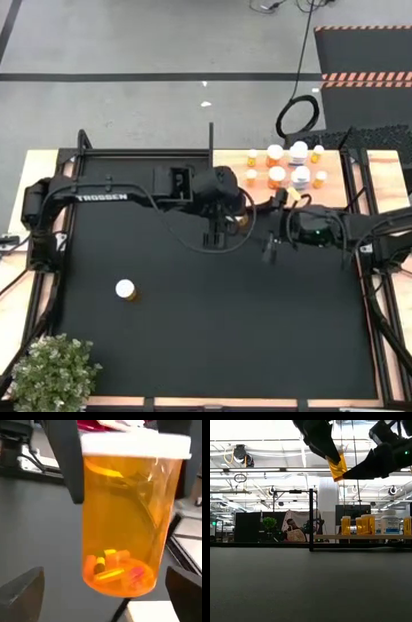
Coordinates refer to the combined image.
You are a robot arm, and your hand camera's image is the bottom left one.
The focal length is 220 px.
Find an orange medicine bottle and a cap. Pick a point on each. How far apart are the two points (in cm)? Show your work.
Orange medicine bottle: pixel (129, 515), depth: about 8.5 cm
Cap: pixel (135, 446), depth: about 7.2 cm
Offset across the image: about 2.2 cm
Depth offset = 8.5 - 7.2 = 1.3 cm
Total distance = sqrt(offset across the image^2 + depth offset^2) = sqrt(2.2^2 + 1.3^2) = 2.6 cm
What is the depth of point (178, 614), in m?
0.10
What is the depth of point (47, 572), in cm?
33.6
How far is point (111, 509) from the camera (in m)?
0.09
